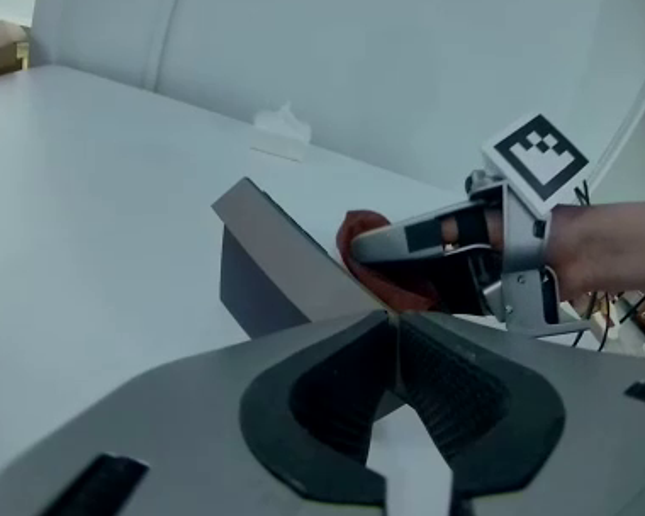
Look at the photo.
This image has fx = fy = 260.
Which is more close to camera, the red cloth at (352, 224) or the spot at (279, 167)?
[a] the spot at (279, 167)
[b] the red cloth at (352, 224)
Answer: b
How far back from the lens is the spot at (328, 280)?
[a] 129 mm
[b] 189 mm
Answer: a
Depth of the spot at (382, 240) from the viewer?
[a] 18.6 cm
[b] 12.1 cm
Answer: a
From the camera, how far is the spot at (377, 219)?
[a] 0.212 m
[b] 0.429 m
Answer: a
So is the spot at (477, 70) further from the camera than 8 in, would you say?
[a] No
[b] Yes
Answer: b
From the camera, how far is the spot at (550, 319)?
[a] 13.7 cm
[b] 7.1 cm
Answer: a
